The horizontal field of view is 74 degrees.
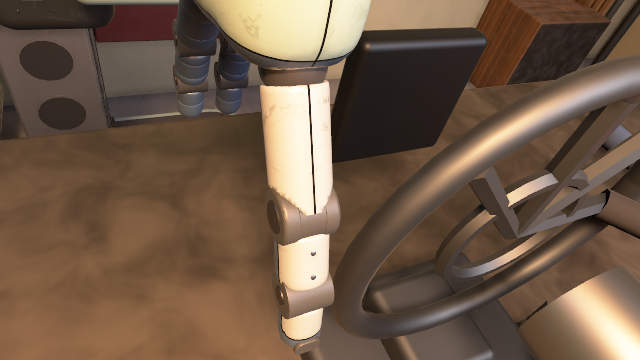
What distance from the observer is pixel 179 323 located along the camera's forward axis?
0.325 m

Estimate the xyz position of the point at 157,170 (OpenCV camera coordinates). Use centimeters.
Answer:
(-16.1, -0.9, 42.4)

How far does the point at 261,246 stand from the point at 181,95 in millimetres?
183

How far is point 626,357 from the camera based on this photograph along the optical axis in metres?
0.168

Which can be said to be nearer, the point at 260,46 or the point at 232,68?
the point at 260,46

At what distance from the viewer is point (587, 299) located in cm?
18.2

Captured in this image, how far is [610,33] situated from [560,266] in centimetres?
300.0

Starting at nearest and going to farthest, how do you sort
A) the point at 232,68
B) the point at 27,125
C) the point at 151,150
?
the point at 232,68 < the point at 151,150 < the point at 27,125

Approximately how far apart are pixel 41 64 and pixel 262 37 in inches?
25.33

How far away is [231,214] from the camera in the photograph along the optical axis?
405 millimetres

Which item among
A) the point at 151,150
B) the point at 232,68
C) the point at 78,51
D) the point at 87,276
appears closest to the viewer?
the point at 232,68

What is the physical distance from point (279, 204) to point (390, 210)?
1.84 inches

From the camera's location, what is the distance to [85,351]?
0.299 meters

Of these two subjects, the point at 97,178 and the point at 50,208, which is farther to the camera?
the point at 97,178

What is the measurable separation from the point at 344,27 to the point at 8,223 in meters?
0.366

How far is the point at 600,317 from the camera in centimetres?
17.7

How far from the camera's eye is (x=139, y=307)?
0.327 meters

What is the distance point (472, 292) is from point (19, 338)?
32.1cm

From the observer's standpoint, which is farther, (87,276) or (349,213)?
(349,213)

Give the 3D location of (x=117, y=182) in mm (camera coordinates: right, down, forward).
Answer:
(-192, 2, 404)

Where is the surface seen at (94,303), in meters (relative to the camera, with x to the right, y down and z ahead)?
(-0.170, 0.093, 0.323)

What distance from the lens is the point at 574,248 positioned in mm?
297

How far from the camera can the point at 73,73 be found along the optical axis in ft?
2.100
